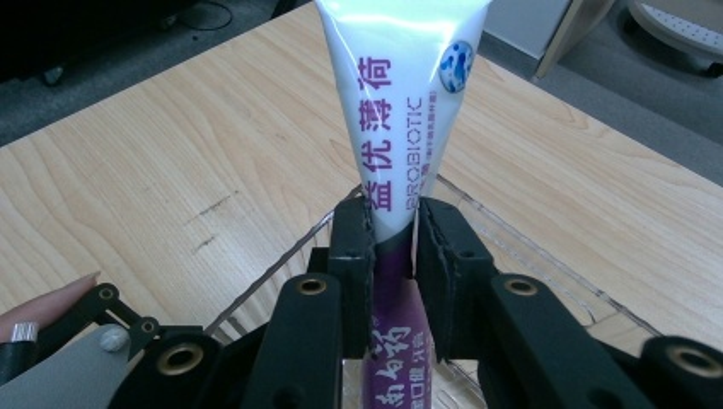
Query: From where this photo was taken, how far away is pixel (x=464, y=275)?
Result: 7.6 centimetres
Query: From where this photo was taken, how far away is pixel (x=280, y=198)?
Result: 25.5 centimetres
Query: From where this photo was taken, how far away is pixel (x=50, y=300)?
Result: 13.8 centimetres
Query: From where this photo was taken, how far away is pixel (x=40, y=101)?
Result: 113.9 centimetres
